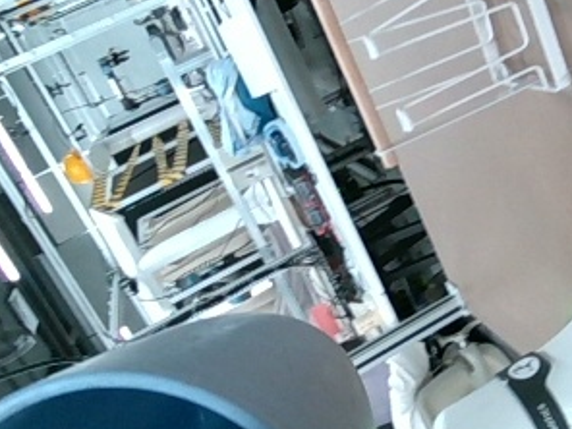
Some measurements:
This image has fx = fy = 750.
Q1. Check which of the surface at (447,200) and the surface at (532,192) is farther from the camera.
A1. The surface at (447,200).

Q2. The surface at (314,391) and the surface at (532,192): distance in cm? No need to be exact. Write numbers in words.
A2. Eighty-three centimetres.

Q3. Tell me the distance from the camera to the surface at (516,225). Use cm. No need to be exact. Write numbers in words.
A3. One hundred three centimetres.

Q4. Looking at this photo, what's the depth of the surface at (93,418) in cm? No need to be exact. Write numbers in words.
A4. Eighteen centimetres.

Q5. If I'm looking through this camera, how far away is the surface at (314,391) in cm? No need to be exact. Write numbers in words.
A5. Fifteen centimetres.

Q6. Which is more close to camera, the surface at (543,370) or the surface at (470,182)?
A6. The surface at (543,370).

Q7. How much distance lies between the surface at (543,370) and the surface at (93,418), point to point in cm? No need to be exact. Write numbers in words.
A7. Eighty centimetres.

